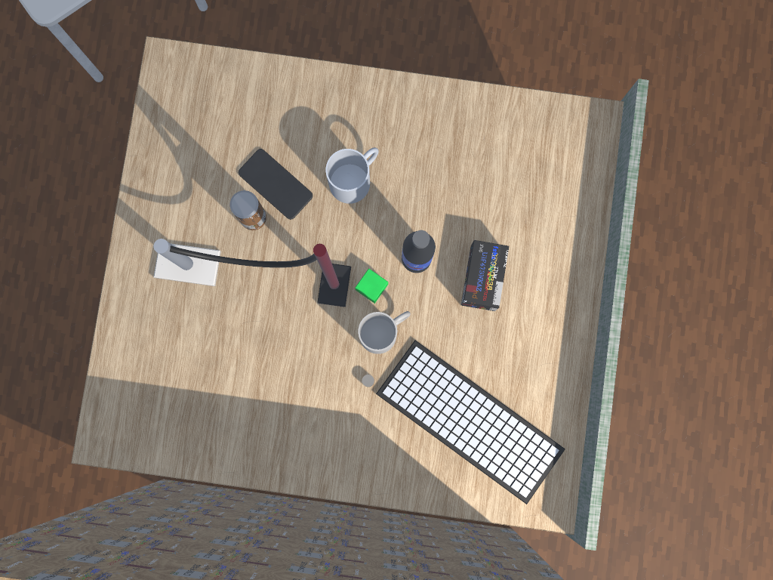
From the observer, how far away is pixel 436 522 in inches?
103.40

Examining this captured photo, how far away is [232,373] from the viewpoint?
1865 millimetres

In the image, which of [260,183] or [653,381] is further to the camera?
[653,381]

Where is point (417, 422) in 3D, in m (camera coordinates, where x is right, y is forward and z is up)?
(0.060, 1.841, -0.256)

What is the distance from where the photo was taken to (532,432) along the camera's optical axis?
1.84 metres

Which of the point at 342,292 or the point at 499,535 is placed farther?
the point at 499,535

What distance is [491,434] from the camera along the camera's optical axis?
6.024ft

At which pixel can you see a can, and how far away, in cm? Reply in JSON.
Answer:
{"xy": [247, 210], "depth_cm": 176.5}

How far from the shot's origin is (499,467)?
183.2cm

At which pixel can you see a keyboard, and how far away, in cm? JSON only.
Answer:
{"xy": [470, 421], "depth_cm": 184.2}

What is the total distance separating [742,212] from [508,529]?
1159mm

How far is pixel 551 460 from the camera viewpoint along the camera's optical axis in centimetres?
183.1

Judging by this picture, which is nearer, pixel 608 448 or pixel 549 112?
pixel 549 112

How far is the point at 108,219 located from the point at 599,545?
1711mm

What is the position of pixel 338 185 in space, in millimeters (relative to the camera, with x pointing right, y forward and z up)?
(-96, 1904, 209)

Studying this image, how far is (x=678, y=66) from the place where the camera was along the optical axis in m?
2.88

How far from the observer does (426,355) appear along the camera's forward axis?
1.85m

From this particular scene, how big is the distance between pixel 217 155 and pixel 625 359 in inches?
56.17

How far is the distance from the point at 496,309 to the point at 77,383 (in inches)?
57.46
